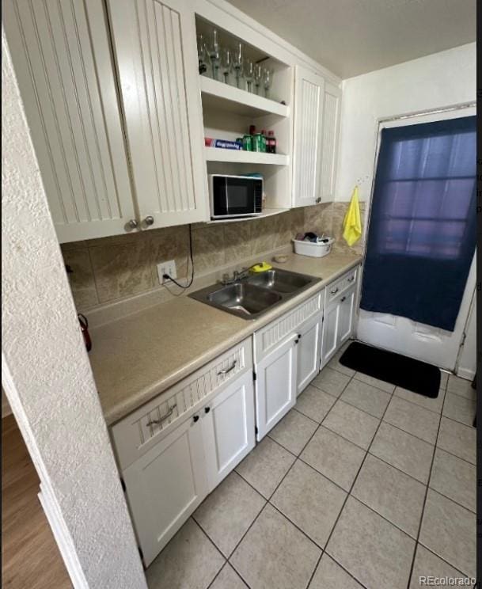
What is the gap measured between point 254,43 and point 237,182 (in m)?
0.64

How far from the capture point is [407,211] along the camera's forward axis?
6.79 ft

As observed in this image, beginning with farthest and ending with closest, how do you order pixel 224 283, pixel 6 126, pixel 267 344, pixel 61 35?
1. pixel 224 283
2. pixel 267 344
3. pixel 61 35
4. pixel 6 126

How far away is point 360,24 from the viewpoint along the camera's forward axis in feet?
4.64

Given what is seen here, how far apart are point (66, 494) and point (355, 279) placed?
230 centimetres

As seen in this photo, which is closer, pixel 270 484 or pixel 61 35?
pixel 61 35

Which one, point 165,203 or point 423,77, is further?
point 423,77

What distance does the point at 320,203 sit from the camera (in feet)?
7.76

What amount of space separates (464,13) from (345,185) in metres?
1.10

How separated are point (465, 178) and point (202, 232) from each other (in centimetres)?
171

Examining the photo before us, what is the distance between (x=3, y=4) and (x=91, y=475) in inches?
47.3

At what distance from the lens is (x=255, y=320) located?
1.33 m

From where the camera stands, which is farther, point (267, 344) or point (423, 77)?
point (423, 77)

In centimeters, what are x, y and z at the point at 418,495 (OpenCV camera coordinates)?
(88, 99, 141)

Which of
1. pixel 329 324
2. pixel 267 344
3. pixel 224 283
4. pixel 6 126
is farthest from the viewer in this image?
pixel 329 324

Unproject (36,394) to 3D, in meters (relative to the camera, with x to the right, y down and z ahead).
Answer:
(-0.42, 0.21, 0.59)

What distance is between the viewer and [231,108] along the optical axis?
5.13ft

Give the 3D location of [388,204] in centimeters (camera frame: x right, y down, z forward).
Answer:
(111, -68, 213)

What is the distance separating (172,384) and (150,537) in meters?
0.63

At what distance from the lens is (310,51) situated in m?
1.67

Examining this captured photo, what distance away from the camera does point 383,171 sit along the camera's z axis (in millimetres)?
2086

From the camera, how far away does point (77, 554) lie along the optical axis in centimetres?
74

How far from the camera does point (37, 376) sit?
0.58m
